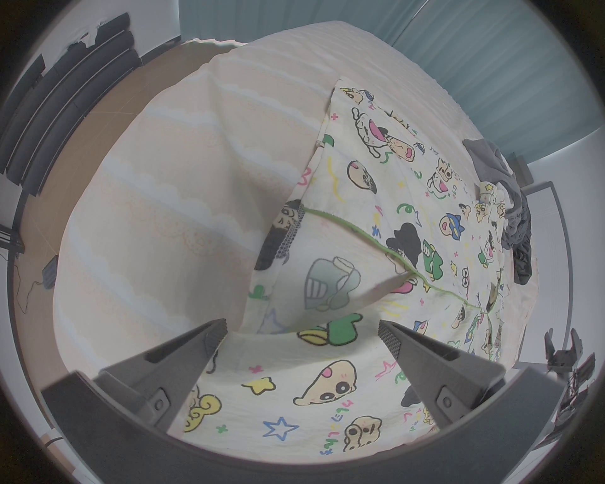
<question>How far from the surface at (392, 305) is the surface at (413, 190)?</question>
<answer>around 13.9 cm</answer>
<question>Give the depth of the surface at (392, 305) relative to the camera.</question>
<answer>around 11.0 cm</answer>
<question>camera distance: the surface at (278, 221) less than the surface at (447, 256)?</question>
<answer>yep</answer>
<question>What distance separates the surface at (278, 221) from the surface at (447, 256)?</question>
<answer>around 21.4 cm</answer>
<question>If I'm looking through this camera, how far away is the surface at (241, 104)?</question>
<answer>around 13.3 cm</answer>
